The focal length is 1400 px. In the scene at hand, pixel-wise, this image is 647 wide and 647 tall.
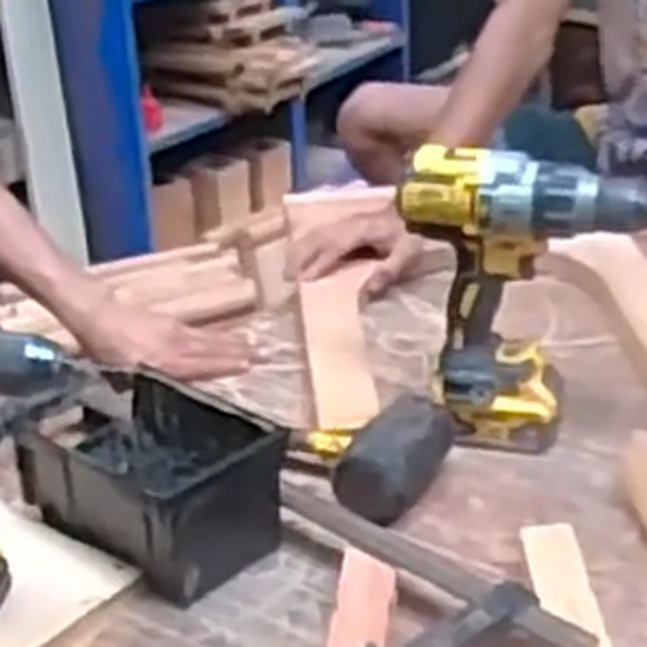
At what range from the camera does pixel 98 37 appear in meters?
2.19

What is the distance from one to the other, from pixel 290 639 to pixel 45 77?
4.679ft

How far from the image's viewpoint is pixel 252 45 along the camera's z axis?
2389mm

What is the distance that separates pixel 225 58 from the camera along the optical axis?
2358 mm

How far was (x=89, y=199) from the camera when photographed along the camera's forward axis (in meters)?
2.31

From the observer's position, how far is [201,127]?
2401 mm

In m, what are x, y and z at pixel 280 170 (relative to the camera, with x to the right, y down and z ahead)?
(-0.078, -0.278, 2.615)

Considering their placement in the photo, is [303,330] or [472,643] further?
[303,330]

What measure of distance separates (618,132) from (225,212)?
951 mm

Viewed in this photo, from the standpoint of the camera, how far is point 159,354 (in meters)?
1.36

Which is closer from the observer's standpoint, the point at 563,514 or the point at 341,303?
the point at 563,514

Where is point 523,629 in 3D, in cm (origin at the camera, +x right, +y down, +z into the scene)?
(13.9, 21.2, 95.7)

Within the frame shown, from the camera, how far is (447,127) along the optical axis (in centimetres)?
159.9

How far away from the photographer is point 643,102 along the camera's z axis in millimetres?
1703

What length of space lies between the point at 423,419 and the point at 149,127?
1253 mm

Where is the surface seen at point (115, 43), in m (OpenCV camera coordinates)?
(-0.315, -0.423, 2.207)

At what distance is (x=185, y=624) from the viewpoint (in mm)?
1041

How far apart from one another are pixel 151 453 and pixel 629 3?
827mm

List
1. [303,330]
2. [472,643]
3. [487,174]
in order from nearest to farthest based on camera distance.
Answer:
[472,643]
[487,174]
[303,330]

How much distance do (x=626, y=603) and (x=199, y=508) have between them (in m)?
0.33

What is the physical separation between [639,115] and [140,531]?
936 millimetres

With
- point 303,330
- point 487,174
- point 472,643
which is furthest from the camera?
point 303,330
